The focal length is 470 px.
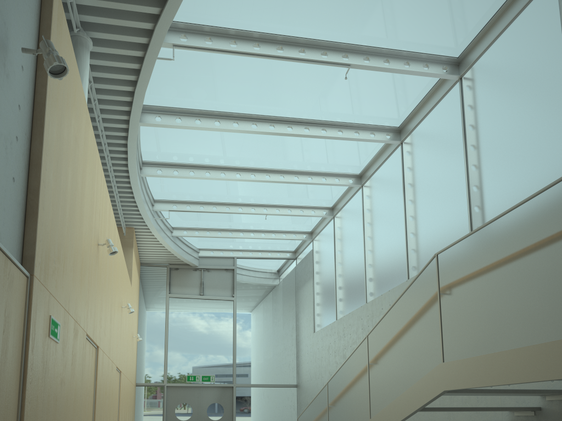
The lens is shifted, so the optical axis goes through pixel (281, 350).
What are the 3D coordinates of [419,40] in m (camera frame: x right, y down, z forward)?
(1.82, -4.07, 6.14)

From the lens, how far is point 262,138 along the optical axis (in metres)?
8.24

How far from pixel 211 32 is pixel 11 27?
3.93 m

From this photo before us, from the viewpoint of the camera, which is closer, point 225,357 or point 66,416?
point 66,416

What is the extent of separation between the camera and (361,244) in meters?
9.85

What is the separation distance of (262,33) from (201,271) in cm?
868

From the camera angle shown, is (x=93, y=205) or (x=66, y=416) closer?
(x=66, y=416)

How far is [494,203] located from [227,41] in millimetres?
3887

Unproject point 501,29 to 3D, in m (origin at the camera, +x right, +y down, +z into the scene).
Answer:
(2.73, -3.96, 5.77)

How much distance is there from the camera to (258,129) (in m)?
7.60

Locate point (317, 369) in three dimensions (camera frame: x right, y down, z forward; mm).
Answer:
(967, 526, 12349)

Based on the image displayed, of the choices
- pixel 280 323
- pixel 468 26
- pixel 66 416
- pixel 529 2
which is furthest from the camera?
pixel 280 323

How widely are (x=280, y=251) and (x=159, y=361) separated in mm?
5060

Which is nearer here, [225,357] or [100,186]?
[100,186]

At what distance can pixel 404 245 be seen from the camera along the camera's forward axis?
8.04 meters

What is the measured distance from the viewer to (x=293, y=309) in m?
14.6

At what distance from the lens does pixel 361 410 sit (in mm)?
5781

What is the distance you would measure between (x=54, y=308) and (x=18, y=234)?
718mm

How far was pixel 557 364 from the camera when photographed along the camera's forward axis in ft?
9.48

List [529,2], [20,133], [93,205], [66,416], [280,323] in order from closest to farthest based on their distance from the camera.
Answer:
[20,133] < [66,416] < [93,205] < [529,2] < [280,323]

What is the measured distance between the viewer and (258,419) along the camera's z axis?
45.3ft

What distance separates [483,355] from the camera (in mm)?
3559

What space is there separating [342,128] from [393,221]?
1.83 m
